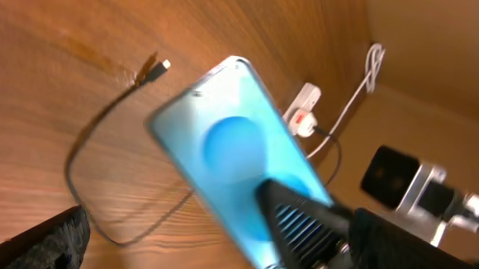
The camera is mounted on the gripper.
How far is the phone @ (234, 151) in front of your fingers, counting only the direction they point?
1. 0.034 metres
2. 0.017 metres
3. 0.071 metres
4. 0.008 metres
3

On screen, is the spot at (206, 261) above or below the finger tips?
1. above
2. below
2

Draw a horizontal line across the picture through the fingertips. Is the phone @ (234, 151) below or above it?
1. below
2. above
2

